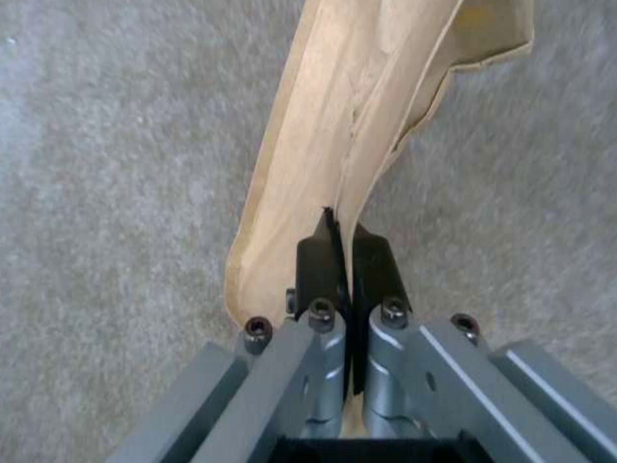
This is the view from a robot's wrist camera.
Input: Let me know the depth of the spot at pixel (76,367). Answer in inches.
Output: 12.3in
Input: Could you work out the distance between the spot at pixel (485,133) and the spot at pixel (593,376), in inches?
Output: 5.2in
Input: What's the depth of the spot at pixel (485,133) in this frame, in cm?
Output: 21.8cm
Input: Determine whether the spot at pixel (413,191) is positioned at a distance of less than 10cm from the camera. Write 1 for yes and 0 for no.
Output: 0
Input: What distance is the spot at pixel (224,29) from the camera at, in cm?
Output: 27.9cm
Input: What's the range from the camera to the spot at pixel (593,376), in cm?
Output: 19.8cm
